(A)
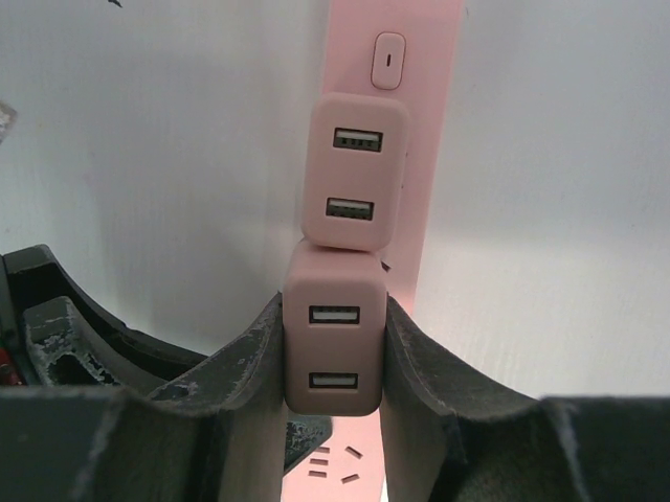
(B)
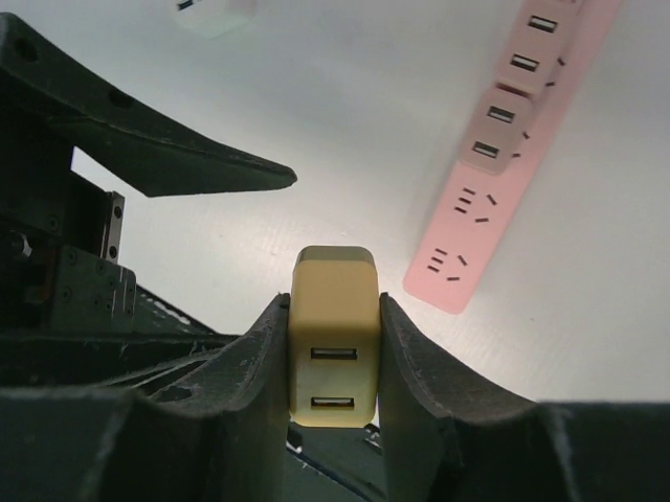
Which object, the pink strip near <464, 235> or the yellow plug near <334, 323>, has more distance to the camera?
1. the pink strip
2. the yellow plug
1
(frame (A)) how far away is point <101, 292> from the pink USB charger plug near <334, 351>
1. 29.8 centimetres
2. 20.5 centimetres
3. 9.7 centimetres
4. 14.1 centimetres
4
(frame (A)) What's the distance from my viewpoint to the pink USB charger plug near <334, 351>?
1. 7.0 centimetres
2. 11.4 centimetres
2
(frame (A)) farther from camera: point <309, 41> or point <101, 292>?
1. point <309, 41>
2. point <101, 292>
2
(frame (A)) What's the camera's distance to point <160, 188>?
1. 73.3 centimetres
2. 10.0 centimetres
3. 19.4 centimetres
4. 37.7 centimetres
3
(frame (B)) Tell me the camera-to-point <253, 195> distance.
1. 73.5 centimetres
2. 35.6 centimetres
2
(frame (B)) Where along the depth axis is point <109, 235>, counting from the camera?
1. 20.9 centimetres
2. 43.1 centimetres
1
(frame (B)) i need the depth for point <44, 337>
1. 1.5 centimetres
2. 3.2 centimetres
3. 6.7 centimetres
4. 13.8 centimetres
4
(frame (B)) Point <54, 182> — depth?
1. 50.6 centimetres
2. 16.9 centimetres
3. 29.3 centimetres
2
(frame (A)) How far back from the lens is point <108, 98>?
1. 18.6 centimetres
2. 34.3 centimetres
1
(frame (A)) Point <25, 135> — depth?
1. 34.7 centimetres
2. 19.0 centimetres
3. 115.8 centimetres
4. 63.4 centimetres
2
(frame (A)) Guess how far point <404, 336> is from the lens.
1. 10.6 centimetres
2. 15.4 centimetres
1
